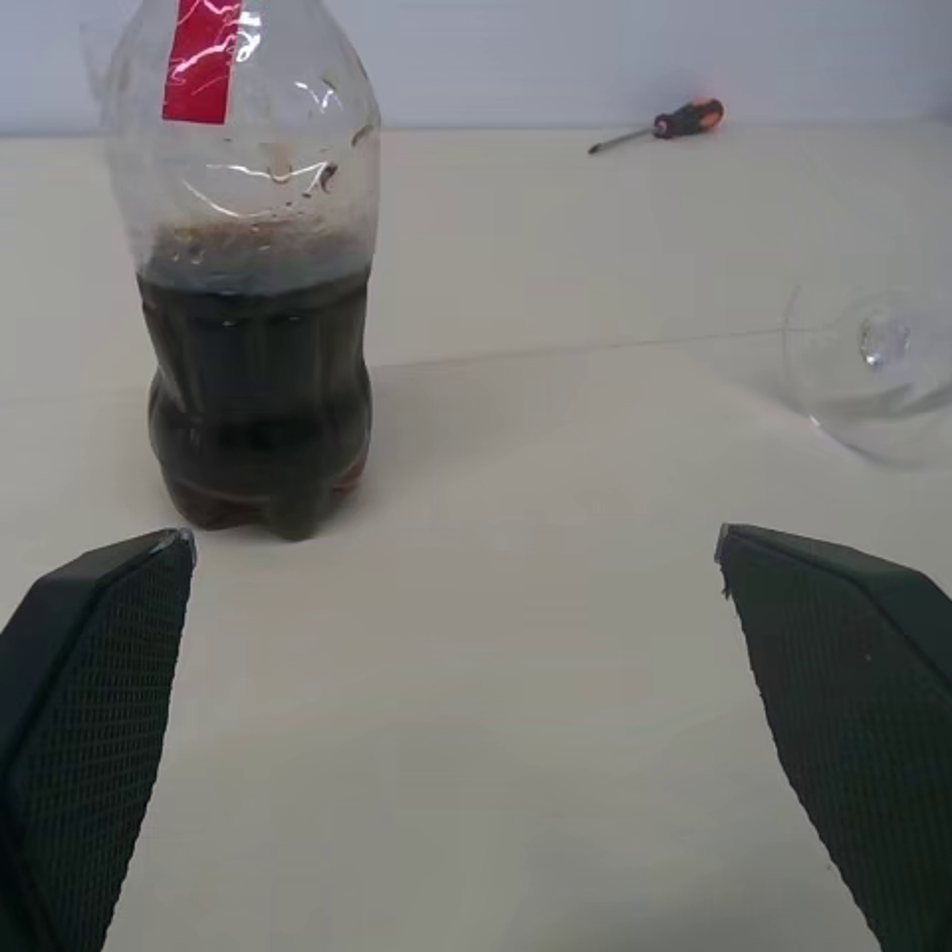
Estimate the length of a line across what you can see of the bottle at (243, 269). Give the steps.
Physical span ≈ 5.6 cm
Edge pixels: (137, 269), (369, 269)
Apparent span = 369 - 137 = 232 px
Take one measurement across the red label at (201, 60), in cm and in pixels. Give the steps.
Physical span ≈ 1.3 cm
Edge pixels: (171, 56), (230, 64)
Apparent span = sqrt((230 - 171)^2 + (64 - 56)^2) = 60 px
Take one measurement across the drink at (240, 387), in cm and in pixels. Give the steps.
Physical span ≈ 5.9 cm
Edge pixels: (151, 389), (367, 385)
Apparent span = sqrt((367 - 151)^2 + (389 - 385)^2) = 216 px
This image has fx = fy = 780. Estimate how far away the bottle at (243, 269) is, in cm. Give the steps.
Distance = focal length * physical span / apparent span = 780 * 5.6 / 232 = 18.8 cm
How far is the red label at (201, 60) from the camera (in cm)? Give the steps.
Distance = focal length * physical span / apparent span = 780 * 1.3 / 60 = 16.9 cm
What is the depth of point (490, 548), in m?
0.213
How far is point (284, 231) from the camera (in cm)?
17.8
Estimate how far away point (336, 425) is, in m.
0.210
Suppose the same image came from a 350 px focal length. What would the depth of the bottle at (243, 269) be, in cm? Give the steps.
Distance = focal length * physical span / apparent span = 350 * 5.6 / 232 = 8.4 cm
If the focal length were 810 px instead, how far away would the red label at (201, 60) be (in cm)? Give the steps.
Distance = focal length * physical span / apparent span = 810 * 1.3 / 60 = 17.6 cm
